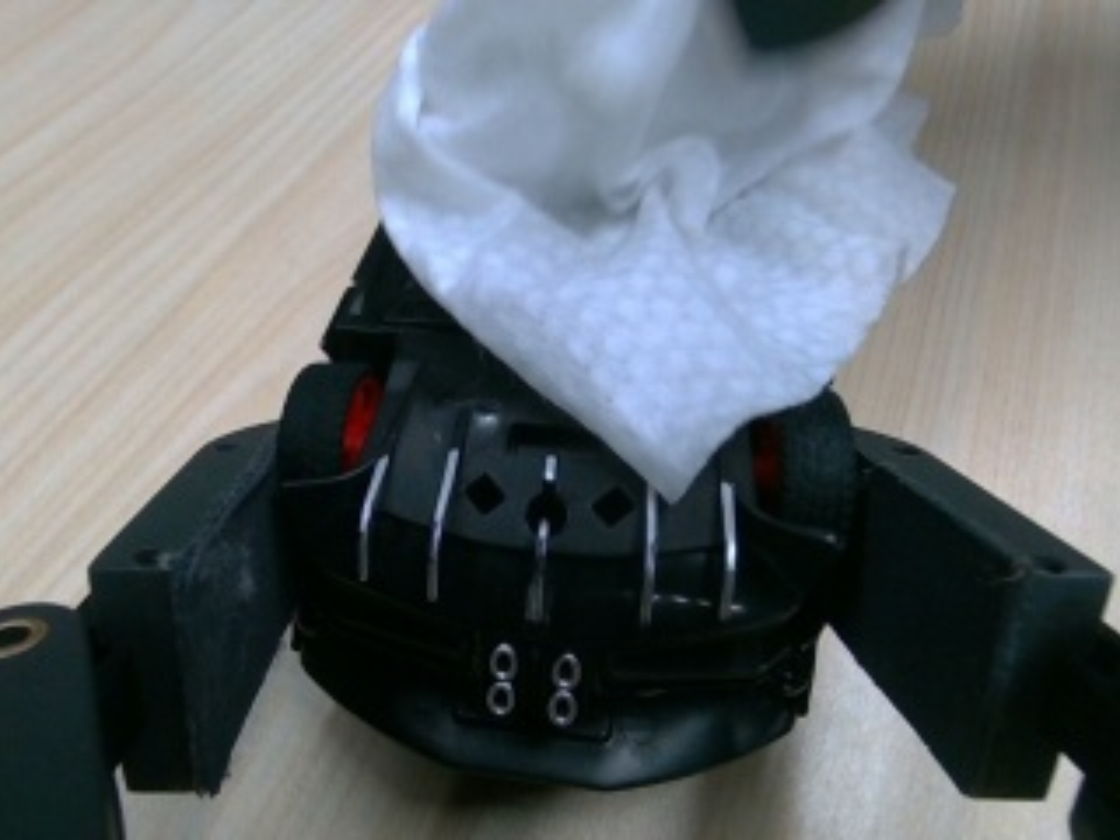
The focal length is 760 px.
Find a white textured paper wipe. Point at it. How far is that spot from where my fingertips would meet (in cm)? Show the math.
Where the fingertips would meet: at (551, 470), depth ≈ 11.4 cm
White textured paper wipe: at (663, 204), depth ≈ 9.1 cm
Forward = object depth - fingertip depth = 9.1 - 11.4 = -2.3 cm
Right of the fingertips ≈ 1.1 cm
Down from the fingertips ≈ -3.3 cm
Straight-line distance = √(forward² + right² + down²) = √((-2.3)² + 1.1² + (-3.3)²) = 4.2 cm
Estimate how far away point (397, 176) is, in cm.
9.4
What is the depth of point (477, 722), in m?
0.079
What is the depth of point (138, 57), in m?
0.220
